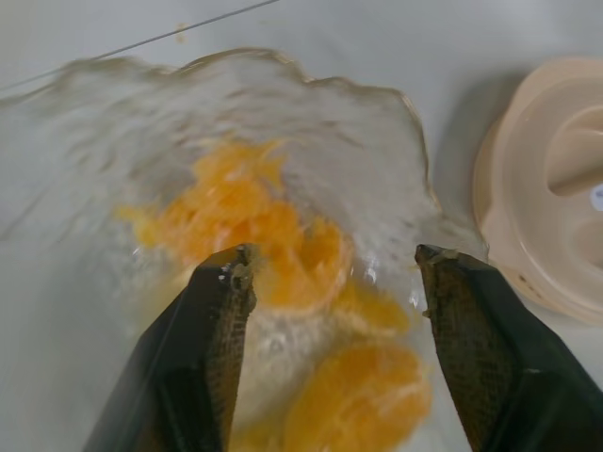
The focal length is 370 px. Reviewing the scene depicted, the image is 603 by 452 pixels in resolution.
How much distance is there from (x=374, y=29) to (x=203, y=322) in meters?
0.174

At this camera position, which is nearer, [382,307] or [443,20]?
[382,307]

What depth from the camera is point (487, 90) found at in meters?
0.186

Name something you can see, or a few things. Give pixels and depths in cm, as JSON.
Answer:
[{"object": "orange segments", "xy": [283, 245], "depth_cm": 14.8}]

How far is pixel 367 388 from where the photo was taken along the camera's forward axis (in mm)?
136

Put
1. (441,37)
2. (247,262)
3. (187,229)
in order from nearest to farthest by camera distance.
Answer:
1. (247,262)
2. (187,229)
3. (441,37)

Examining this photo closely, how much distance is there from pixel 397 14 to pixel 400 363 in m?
0.167

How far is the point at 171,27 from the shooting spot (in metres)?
0.172

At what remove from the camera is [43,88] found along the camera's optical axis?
9.1 cm

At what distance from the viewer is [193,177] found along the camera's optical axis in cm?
13.4

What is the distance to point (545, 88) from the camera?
6.70 inches

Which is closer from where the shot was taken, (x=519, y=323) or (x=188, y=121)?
(x=519, y=323)

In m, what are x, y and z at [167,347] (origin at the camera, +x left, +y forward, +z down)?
(0.022, 0.062, 0.021)

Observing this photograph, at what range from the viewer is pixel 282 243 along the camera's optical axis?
0.485 ft

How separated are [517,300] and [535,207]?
0.109m

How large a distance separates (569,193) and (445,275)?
0.374 ft

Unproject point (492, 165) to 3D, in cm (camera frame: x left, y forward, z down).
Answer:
(-8.5, 16.5, -2.7)

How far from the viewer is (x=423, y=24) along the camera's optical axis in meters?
0.188
